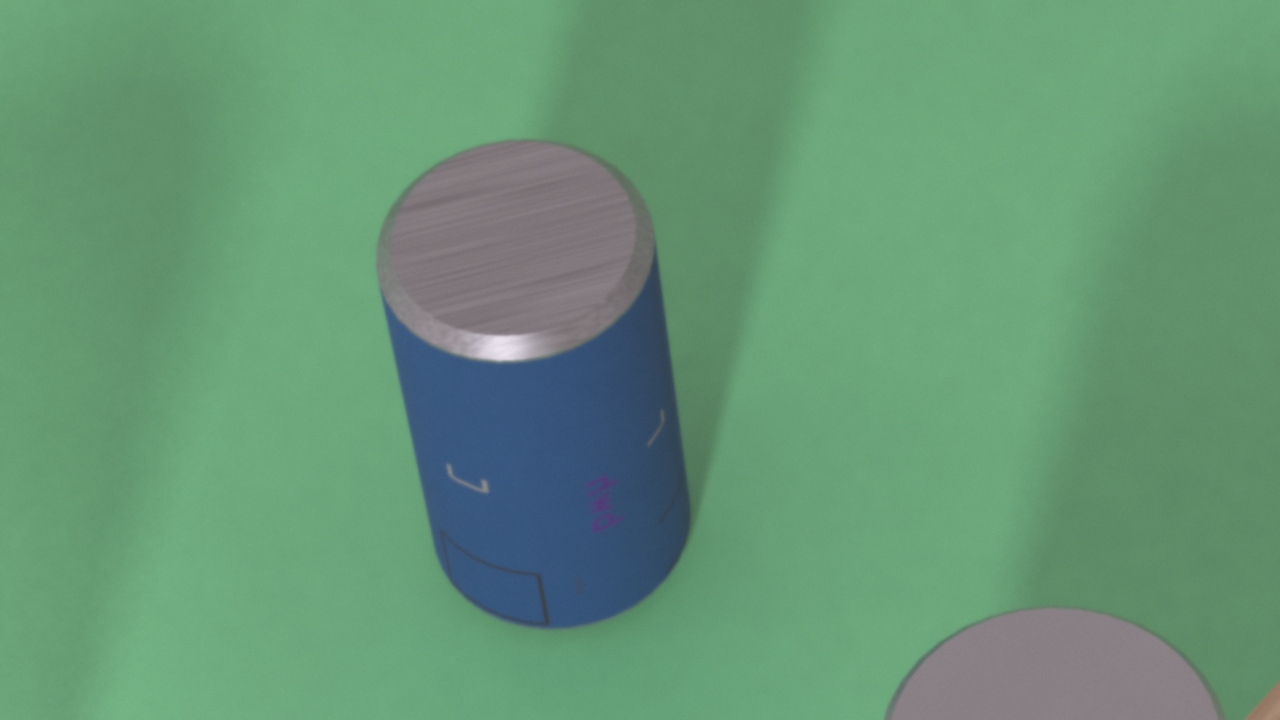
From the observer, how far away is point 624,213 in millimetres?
1117

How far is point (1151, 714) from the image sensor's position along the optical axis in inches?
38.93

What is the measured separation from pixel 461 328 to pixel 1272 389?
0.778 feet

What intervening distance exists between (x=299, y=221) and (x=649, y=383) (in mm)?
179

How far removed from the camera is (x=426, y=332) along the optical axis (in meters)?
1.105

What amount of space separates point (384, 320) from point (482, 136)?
0.066 metres

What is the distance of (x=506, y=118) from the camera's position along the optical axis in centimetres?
129.6

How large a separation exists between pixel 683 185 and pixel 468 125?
64mm

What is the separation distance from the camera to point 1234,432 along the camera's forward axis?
121.4 cm

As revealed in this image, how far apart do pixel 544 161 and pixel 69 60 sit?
0.239 meters

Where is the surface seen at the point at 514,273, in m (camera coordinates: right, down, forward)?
(-0.029, -0.020, 1.109)

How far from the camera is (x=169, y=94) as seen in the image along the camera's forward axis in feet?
4.304

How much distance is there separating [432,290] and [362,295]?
158 mm

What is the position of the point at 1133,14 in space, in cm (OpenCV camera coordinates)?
(13.5, -9.4, 130.0)

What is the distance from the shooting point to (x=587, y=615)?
1187 millimetres

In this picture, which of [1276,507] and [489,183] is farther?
[1276,507]

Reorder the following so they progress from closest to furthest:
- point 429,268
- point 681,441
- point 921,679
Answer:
1. point 921,679
2. point 429,268
3. point 681,441

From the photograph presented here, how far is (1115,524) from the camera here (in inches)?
47.26

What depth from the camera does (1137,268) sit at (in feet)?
4.094

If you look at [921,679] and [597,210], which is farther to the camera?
[597,210]

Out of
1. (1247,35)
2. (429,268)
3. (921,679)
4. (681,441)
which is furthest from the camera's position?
(1247,35)

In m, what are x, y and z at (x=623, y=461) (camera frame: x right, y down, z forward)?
(-0.004, 0.024, 1.145)

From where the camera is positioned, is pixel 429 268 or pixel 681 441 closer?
pixel 429 268
